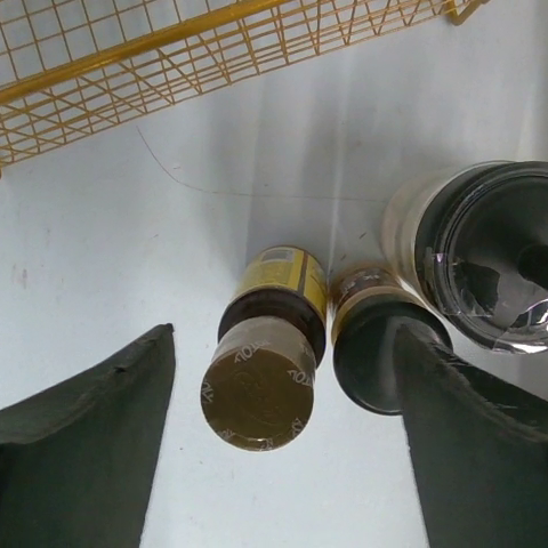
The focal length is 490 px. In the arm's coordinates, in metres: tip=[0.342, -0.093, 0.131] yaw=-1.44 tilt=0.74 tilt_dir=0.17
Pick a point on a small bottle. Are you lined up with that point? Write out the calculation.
Small bottle: pixel (371, 301)
Spot straight below the gripper: (283, 337)
Gap right in the image ≈ 0.029 m
Gap up in the image ≈ 0.005 m
Image right, in the arm's axes = (cos(yaw), sin(yaw)) = (cos(-1.44), sin(-1.44)) = (0.130, -0.991)
Image up, in the arm's axes = (-sin(yaw), cos(yaw)) = (0.991, 0.130)
Move = gap right × image right + gap up × image up = 0.029 × (0.130, -0.991) + 0.005 × (0.991, 0.130) = (0.009, -0.028) m
Goal = tip + move = (0.342, -0.093) + (0.009, -0.028) = (0.351, -0.121) m
Distance to move = √(0.009² + (-0.028)²) = 0.029 m
Lined up (within 0.02 m)? 0.029 ≥ 0.02, so no
